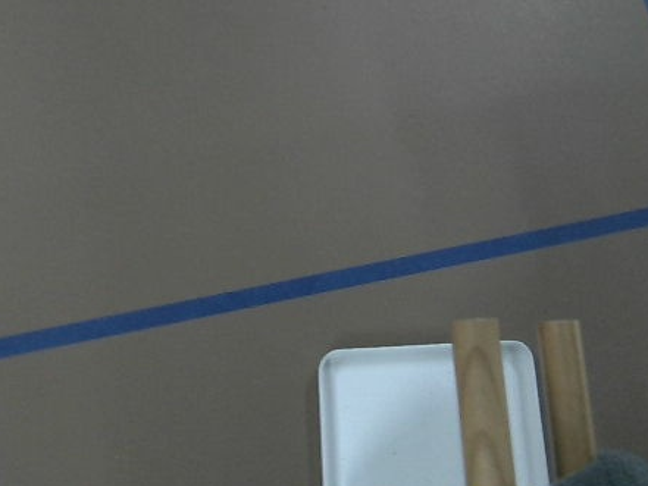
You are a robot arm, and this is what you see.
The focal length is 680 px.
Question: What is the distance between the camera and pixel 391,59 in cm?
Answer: 38.1

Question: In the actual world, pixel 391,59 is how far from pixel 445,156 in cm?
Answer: 6.4

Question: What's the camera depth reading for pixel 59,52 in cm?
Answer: 36.2

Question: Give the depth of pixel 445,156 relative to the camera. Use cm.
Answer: 37.1

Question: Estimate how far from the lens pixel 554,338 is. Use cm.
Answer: 26.1

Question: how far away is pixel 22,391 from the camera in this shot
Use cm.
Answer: 32.3

